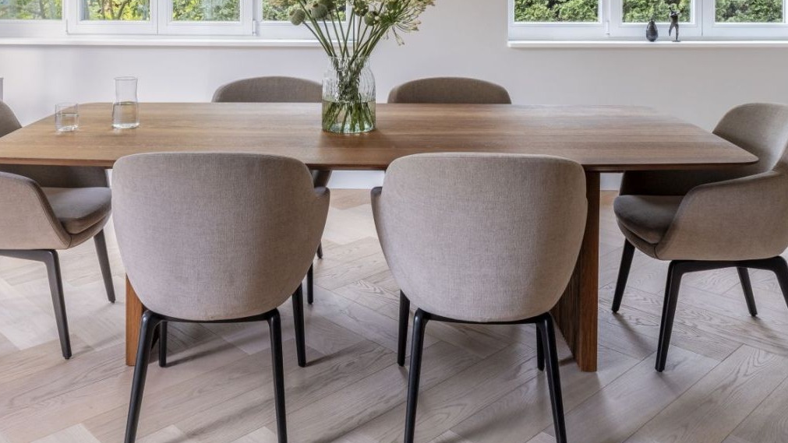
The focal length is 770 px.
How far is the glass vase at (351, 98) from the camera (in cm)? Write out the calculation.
Endpoints: (347, 62), (347, 135)
True span ≈ 24.0 cm
Span in the image = 135 − 62 = 73 px
Depth = focal length × true span ÷ span in the image = 770 × 24.0 ÷ 73 = 253.2 cm
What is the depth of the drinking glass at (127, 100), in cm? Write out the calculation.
Endpoints: (125, 76), (125, 129)
True span ≈ 17.7 cm
Span in the image = 129 − 76 = 53 px
Depth = focal length × true span ÷ span in the image = 770 × 17.7 ÷ 53 = 257.2 cm
